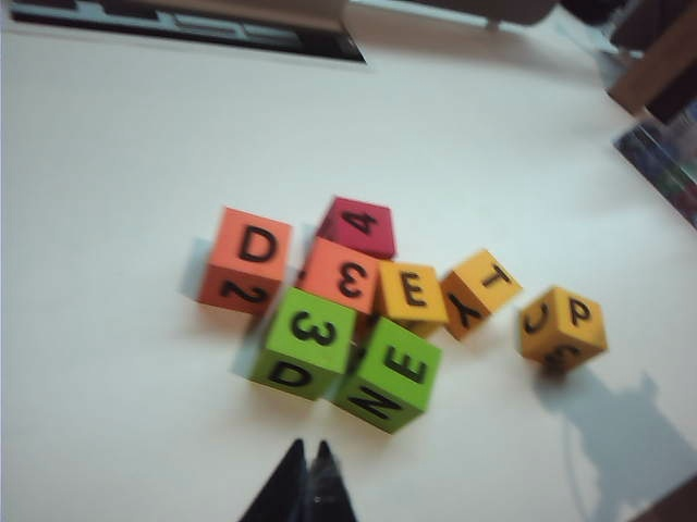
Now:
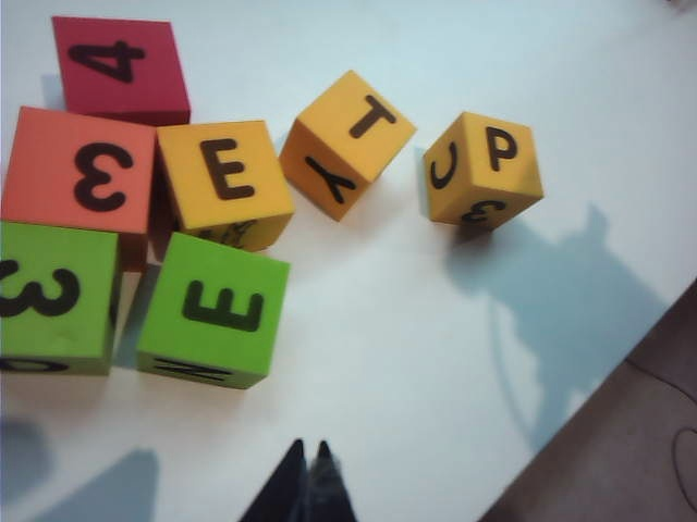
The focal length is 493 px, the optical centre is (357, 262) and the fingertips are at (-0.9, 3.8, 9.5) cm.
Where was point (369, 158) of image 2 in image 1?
[493, 300]
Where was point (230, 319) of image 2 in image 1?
[408, 372]
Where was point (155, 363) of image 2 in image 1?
[355, 393]
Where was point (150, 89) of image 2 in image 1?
[377, 240]
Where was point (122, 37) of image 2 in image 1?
[367, 212]
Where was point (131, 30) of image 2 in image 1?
[371, 209]
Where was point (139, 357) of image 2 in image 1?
[345, 389]
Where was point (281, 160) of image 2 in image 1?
[441, 291]
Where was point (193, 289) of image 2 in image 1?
[389, 350]
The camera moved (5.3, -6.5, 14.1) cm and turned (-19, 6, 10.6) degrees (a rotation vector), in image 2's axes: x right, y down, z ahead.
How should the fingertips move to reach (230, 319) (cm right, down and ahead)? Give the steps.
Same point in image 1: (408, 372)
Lens distortion: small
Corrected for the turn = (408, 372) rotated by (19, -6, -10.6) degrees = (360, 201)
Parallax in x = 360 - 230 = 130 px
Pixels from centre = 360 - 357 = 3 px
Depth = (focal length · move right - pixels from centre · move ahead) / parallax = (493 · 5.3 - 3 · 14.1) / 130 = (2612.9 - 42.3) / 130 = 2570.6 / 130 = 19.8 cm
Right of the camera = (x - centre x) · depth / focal length = (230 - 357) · 19.8 / 493 = -5.1 cm
Down from the camera = (y - centre y) · depth / focal length = (319 - 262) · 19.8 / 493 = 2.3 cm
From the fingertips = (right, down, depth) - fingertips = (-5.1, 2.3, 19.8) - (-0.9, 3.8, 9.5) = (-4.2, -1.5, 10.3) cm
Is that point where the fingertips would close? no
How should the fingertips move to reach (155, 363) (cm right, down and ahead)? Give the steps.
Same point in image 1: (355, 393)
Lens distortion: small
Corrected for the turn = (355, 393) rotated by (19, -6, -10.6) degrees = (312, 230)
Parallax in x = 312 - 155 = 157 px
Pixels from centre = 312 - 357 = -45 px
Depth = (focal length · move right - pixels from centre · move ahead) / parallax = (493 · 5.3 - (-45) · 14.1) / 157 = (2612.9 - (-634.5)) / 157 = 3247.4 / 157 = 20.7 cm
Right of the camera = (x - centre x) · depth / focal length = (155 - 357) · 20.7 / 493 = -8.5 cm
Down from the camera = (y - centre y) · depth / focal length = (363 - 262) · 20.7 / 493 = 4.2 cm
From the fingertips = (right, down, depth) - fingertips = (-8.5, 4.2, 20.7) - (-0.9, 3.8, 9.5) = (-7.6, 0.4, 11.2) cm
Is that point where the fingertips would close? no
